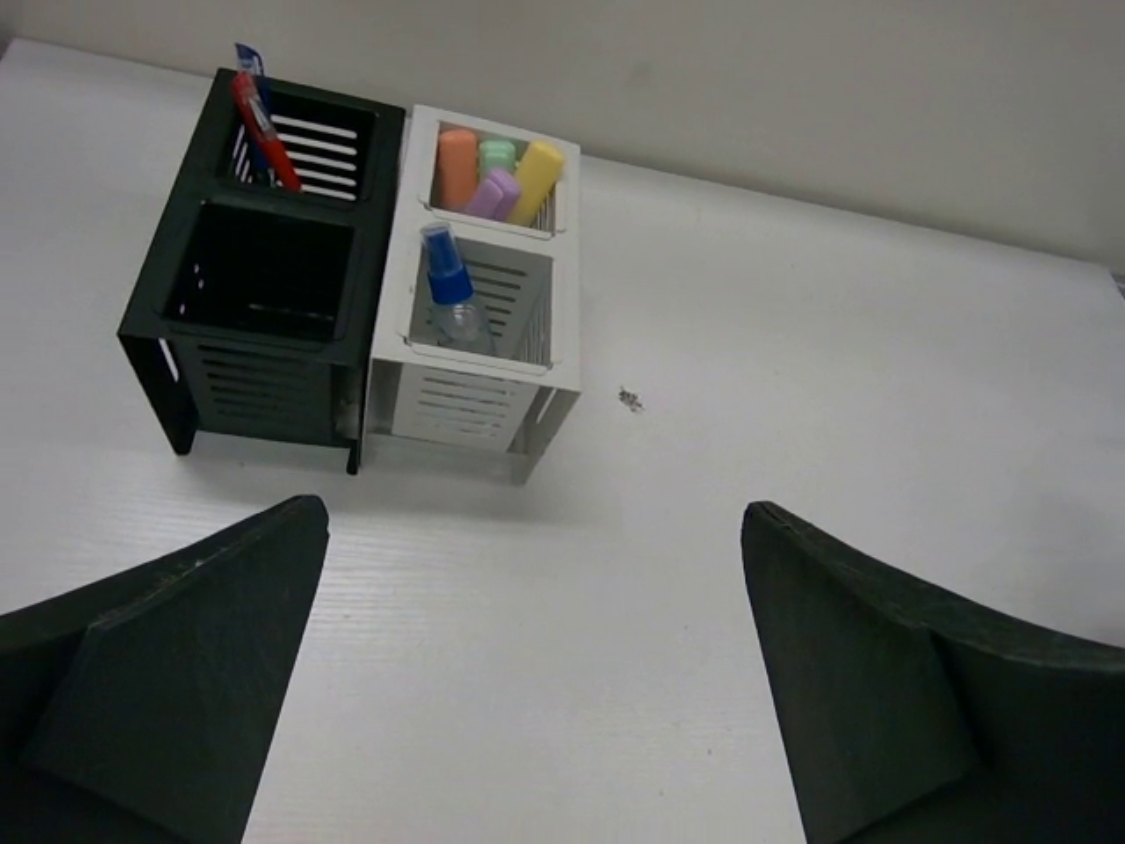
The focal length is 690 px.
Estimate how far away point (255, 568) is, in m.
0.116
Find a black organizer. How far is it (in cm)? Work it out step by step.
Location: (208, 352)
Opposite edges: (148, 254), (380, 285)
Size in the image = √((380 - 148)² + (285 - 254)²) = 234 px
Actual size ≈ 10.8 cm
Distance from the camera = focal length × actual size / size in the image = 690 × 10.8 / 234 = 31.8 cm
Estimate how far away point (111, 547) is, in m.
0.378
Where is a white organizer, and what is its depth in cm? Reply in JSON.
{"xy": [447, 408], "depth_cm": 38.5}
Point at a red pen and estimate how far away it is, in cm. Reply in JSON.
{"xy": [243, 88], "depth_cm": 37.5}
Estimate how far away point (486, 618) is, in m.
0.415
